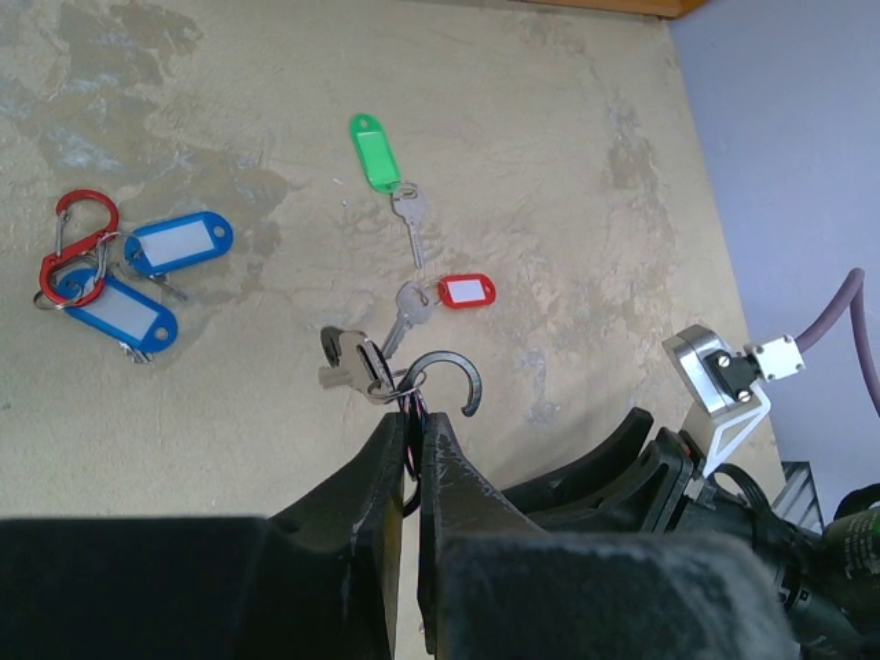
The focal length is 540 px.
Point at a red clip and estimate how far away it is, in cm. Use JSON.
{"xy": [62, 255], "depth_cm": 21.5}
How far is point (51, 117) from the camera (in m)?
0.223
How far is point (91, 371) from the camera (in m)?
0.223
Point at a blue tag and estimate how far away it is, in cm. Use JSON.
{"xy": [167, 246], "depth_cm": 24.3}
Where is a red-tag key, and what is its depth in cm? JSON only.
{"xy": [462, 292], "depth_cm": 34.5}
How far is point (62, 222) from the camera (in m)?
0.218
